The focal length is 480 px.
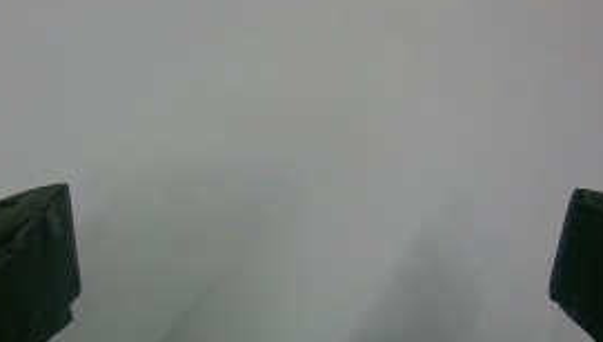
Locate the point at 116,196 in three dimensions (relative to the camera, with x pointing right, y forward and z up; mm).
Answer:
(-54, 137, -8)

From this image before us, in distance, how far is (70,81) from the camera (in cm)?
16.0

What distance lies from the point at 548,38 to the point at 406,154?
9.7cm

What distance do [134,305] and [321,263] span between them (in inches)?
2.02

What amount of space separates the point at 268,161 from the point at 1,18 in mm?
115

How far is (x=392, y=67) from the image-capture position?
184 millimetres

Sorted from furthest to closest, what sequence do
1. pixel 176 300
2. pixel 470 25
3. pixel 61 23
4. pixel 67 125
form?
pixel 470 25 → pixel 61 23 → pixel 67 125 → pixel 176 300

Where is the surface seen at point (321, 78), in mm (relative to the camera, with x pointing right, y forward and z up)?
(7, 176, 33)

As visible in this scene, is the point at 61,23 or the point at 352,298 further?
the point at 61,23

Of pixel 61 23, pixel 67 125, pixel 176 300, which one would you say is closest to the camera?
pixel 176 300

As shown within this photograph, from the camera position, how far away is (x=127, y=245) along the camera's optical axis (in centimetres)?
12.9

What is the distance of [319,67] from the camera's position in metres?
0.178

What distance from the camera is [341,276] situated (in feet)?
0.439

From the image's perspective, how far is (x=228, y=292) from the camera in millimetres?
126

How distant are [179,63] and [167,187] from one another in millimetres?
52

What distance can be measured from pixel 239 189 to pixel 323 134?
36 mm

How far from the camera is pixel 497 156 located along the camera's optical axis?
167mm

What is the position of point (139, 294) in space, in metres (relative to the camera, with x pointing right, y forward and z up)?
(-0.042, 0.122, -0.032)

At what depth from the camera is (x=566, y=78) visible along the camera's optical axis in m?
0.195

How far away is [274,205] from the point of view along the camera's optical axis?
143mm

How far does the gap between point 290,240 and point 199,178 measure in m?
0.034

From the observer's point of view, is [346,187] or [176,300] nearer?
[176,300]

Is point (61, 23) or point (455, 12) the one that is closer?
point (61, 23)
